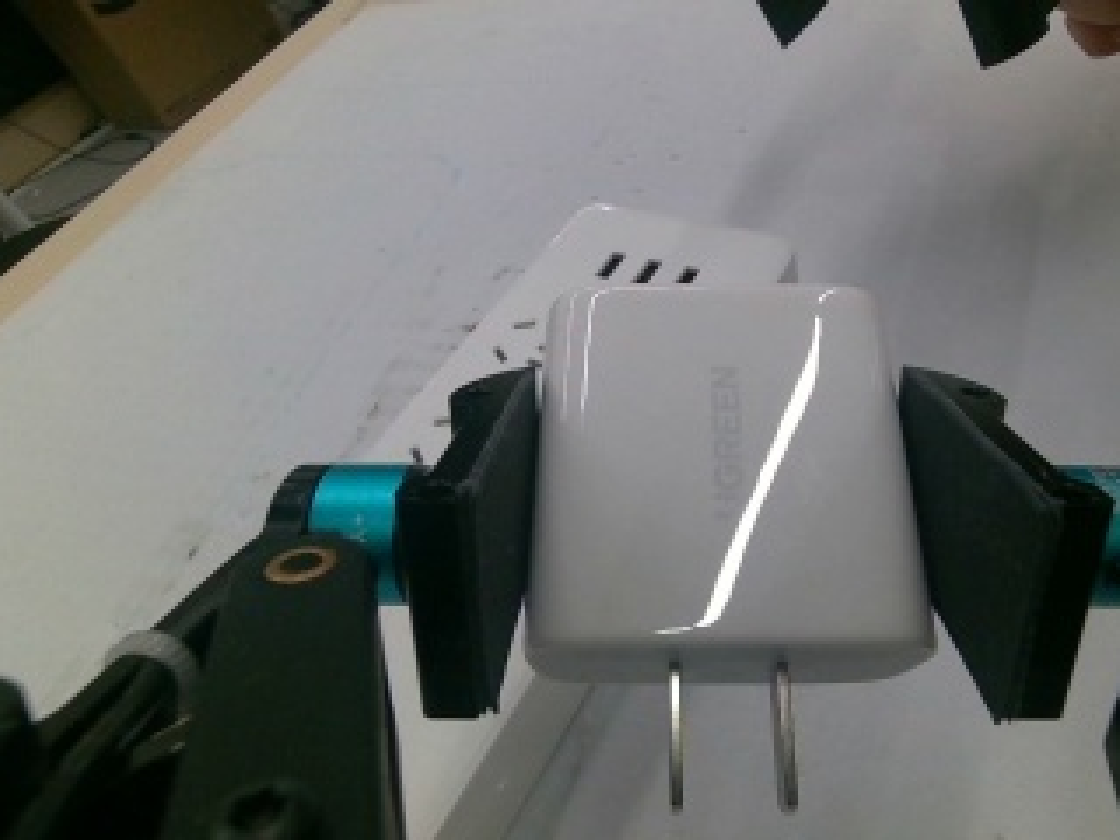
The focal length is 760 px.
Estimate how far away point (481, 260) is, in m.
0.32
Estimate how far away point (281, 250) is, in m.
0.36
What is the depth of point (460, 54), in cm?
46.6
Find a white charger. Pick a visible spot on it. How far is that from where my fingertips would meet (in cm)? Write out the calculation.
Where the fingertips would meet: at (716, 470), depth ≈ 11.4 cm
White charger: at (729, 568), depth ≈ 7.7 cm
Forward = object depth − fingertip depth = 7.7 − 11.4 = -3.7 cm
Right of the fingertips ≈ -0.2 cm
Down from the fingertips ≈ 0.8 cm
Straight-line distance = √(forward² + right² + down²) = √((-3.7)² + (-0.2)² + 0.8²) = 3.8 cm
